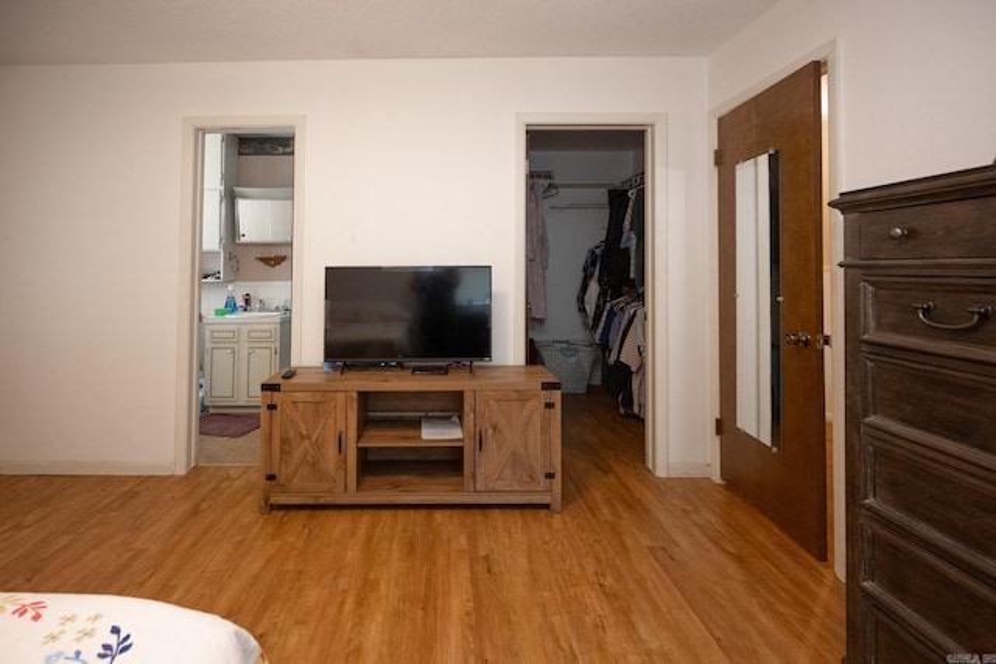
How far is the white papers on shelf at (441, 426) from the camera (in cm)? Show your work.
Edge pixels: (420, 429), (462, 428)
Real size ≈ 21.6 cm
Apparent size = √((462 - 420)² + (429 - 428)²) = 42 px
Focal length ≈ 500 px
Distance from the camera = focal length · real size / apparent size = 500 · 21.6 / 42 = 257.1 cm
